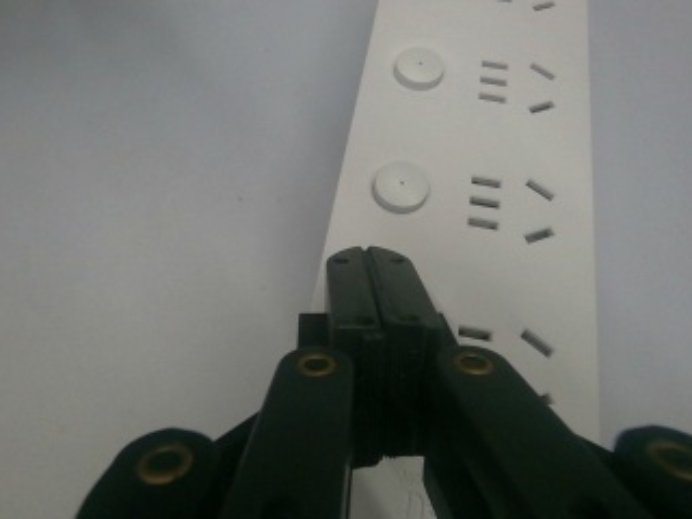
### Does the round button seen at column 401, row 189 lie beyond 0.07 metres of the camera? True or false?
true

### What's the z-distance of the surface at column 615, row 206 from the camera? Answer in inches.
6.7 inches

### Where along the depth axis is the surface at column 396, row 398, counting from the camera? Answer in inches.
3.1 inches

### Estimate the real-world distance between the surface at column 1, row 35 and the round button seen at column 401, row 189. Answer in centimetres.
18.1 centimetres

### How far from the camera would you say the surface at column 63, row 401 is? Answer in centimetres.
12.8 centimetres

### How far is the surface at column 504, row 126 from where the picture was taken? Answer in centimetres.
14.0 centimetres

